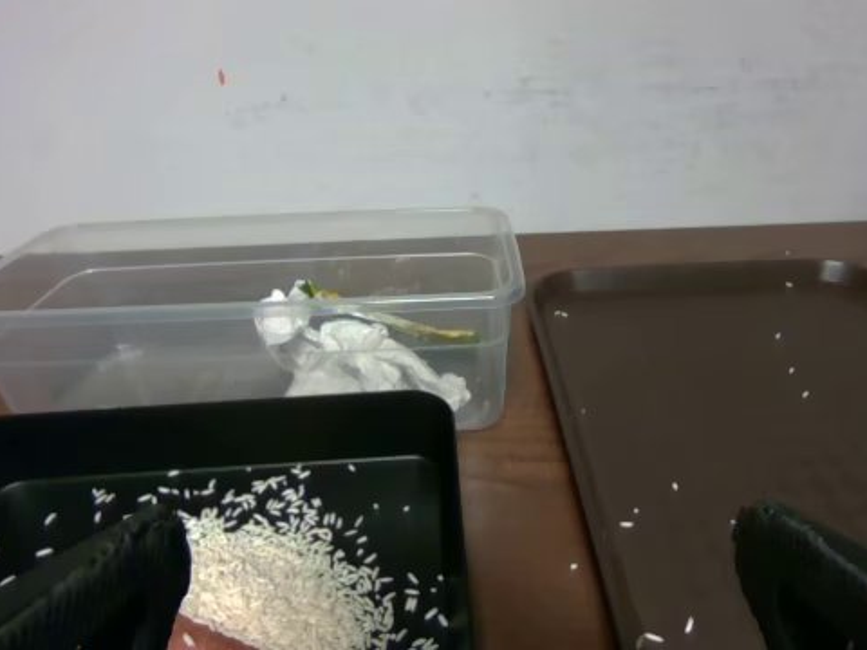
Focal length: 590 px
From the tips of the fingers, how far is it to the black tray at column 17, row 468? Answer in m. Leave out the unit. -> 0.34
